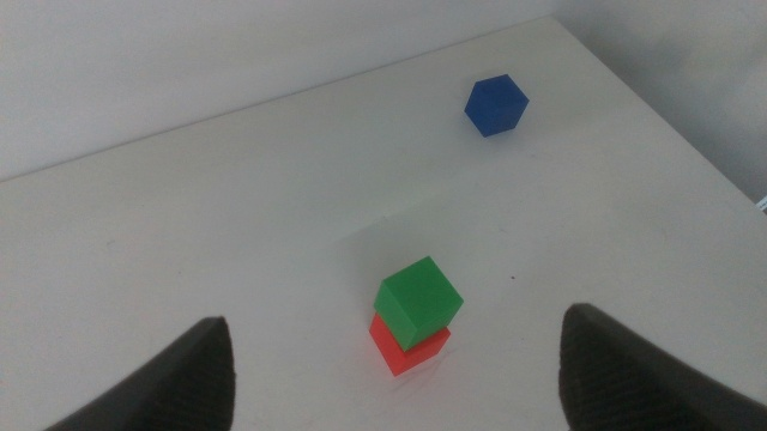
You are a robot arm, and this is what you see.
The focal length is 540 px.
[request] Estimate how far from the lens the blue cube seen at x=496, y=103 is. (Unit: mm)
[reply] 677
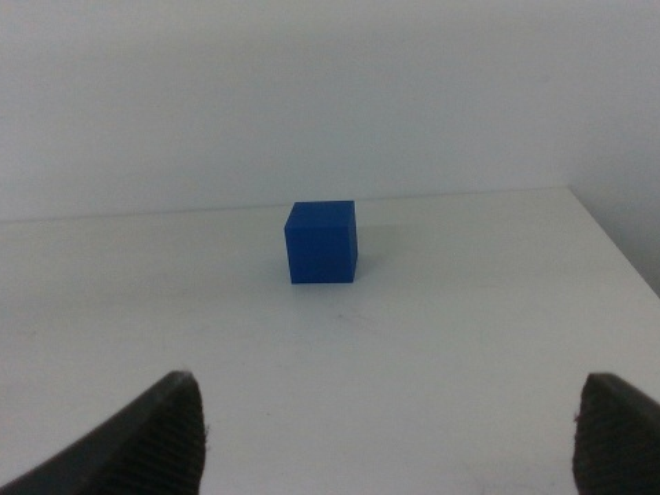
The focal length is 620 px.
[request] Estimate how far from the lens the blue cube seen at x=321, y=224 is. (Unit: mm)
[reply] 473
